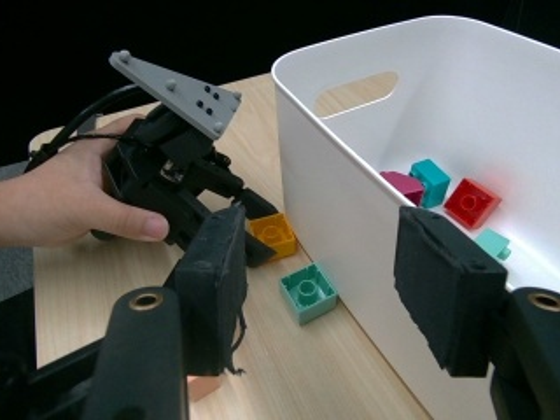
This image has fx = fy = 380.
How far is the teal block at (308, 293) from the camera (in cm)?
28.3
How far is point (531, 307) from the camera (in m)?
0.064
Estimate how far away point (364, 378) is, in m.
0.250
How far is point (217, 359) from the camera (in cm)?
7.4
